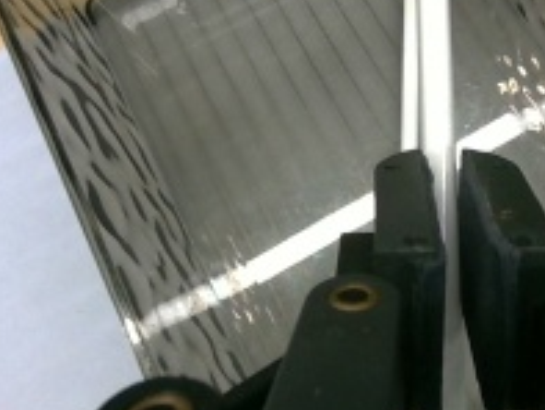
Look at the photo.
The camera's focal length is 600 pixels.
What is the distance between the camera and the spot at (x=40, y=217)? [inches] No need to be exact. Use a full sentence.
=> From where the picture was taken, the spot at (x=40, y=217) is about 10 in away.
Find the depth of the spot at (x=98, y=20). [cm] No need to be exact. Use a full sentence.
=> The camera sees the spot at (x=98, y=20) at a depth of 26 cm.
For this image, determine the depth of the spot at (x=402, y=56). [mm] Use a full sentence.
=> The spot at (x=402, y=56) sits 222 mm from the camera.
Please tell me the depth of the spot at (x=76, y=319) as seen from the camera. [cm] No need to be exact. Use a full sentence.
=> The estimated depth of the spot at (x=76, y=319) from the camera is 23 cm.
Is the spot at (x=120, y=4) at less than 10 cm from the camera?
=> No
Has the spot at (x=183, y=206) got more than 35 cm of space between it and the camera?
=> No
